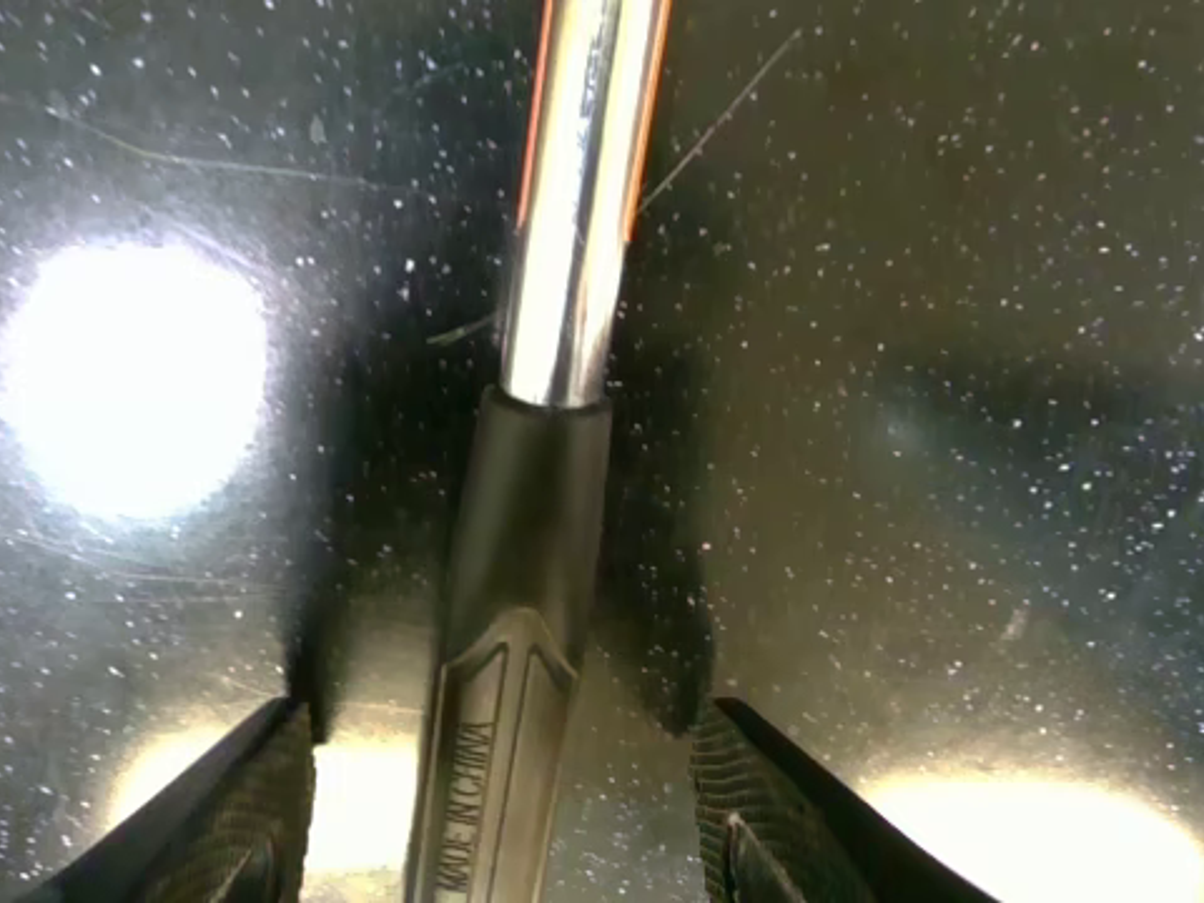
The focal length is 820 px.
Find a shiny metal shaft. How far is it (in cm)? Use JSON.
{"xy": [598, 63], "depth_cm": 7.0}
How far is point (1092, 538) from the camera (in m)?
0.093
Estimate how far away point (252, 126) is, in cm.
7.6
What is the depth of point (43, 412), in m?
0.084
